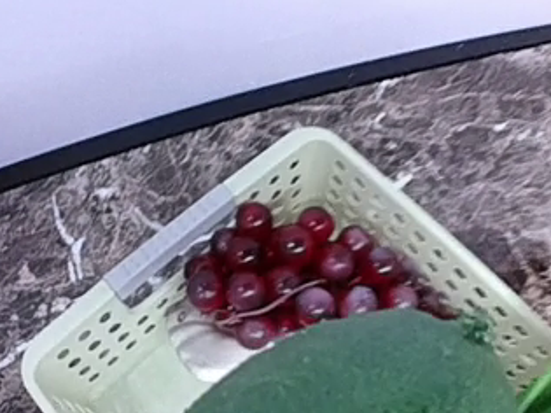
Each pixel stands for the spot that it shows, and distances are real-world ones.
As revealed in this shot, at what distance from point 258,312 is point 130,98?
22.0 centimetres

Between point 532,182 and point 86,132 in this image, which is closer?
point 532,182

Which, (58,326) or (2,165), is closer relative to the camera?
(58,326)

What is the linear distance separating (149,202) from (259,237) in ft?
0.407

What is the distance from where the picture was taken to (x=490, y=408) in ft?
0.261

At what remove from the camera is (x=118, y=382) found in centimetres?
34.7

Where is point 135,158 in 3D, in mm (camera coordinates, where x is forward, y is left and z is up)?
(423, 100, 35)

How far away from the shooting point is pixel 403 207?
0.308m

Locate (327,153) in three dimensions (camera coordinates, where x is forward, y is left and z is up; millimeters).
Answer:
(335, -29, 30)

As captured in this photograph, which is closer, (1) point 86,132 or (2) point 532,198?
(2) point 532,198

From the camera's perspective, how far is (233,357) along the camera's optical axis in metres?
0.301

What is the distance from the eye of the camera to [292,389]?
8.0 cm

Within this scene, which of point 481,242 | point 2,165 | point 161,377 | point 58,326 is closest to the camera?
point 58,326

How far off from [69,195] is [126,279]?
14.7 centimetres

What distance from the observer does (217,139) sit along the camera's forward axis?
16.90 inches

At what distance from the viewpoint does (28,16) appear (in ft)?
1.118

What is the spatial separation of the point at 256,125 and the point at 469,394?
36.9 cm

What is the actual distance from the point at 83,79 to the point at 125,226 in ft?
0.354

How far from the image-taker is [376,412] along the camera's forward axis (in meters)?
0.074

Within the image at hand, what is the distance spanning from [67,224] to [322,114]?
19.9 cm

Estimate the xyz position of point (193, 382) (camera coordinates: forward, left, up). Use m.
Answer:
(0.346, 0.050, -0.105)

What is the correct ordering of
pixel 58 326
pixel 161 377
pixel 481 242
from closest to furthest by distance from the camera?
pixel 58 326, pixel 161 377, pixel 481 242

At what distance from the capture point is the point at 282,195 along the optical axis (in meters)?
0.351
